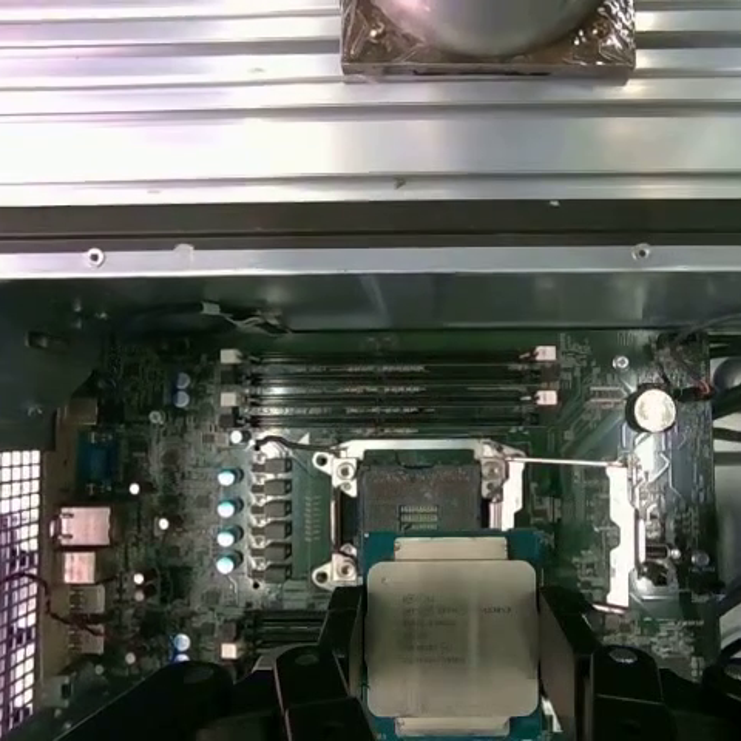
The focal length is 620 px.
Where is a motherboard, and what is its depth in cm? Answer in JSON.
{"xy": [252, 463], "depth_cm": 29.9}
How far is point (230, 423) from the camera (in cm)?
28.2
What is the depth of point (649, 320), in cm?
28.4
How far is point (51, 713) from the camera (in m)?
0.27
